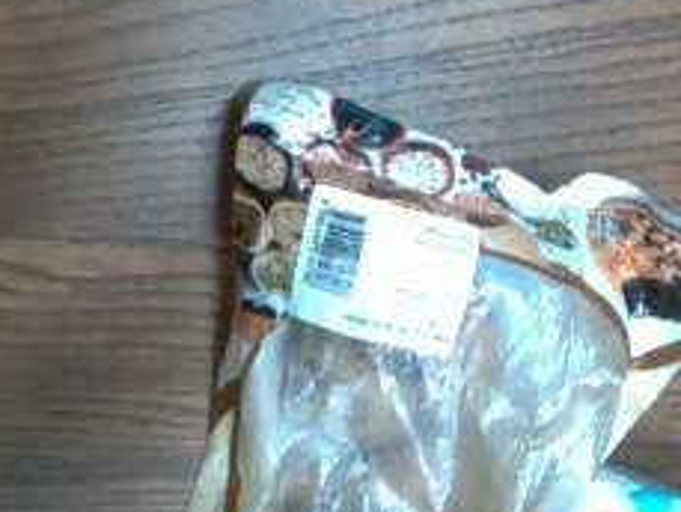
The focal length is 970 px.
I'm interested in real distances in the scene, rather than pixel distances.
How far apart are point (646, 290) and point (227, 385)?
0.422ft

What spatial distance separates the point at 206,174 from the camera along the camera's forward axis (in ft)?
1.01

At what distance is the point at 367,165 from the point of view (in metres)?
0.28

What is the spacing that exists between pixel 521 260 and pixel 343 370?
0.06 metres

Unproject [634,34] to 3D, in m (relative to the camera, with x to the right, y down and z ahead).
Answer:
(0.098, -0.075, 0.328)

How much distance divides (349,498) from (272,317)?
5.9cm

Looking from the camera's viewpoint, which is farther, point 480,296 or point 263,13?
point 263,13

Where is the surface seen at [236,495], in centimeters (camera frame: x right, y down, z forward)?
(-3.3, 7.4, 30.9)

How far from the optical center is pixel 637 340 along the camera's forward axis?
0.29 m

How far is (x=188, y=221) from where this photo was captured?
309mm

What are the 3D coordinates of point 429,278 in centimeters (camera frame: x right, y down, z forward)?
(2.4, 0.6, 27.5)

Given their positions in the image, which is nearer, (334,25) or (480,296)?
(480,296)

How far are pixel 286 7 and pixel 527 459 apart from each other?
155mm

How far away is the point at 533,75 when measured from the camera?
0.32 meters

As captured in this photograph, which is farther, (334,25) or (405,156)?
(334,25)

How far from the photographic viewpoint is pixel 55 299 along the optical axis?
305 millimetres

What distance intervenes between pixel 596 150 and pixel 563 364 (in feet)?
0.28

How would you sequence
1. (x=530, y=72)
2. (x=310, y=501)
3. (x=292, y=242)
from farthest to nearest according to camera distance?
1. (x=530, y=72)
2. (x=310, y=501)
3. (x=292, y=242)

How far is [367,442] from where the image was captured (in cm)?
29.1

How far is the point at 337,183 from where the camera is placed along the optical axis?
10.76 inches

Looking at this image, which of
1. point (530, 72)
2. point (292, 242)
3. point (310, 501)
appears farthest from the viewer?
point (530, 72)

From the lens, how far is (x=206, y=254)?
0.31 meters

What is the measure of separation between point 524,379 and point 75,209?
0.15 metres
